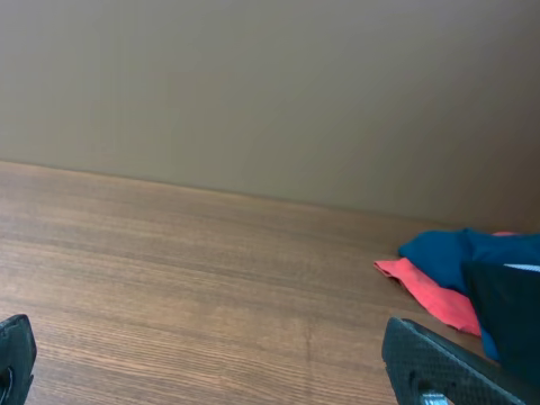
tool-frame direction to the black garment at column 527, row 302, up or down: Down.
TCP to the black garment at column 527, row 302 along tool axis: 20.6 centimeters.
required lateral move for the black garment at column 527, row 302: Right.
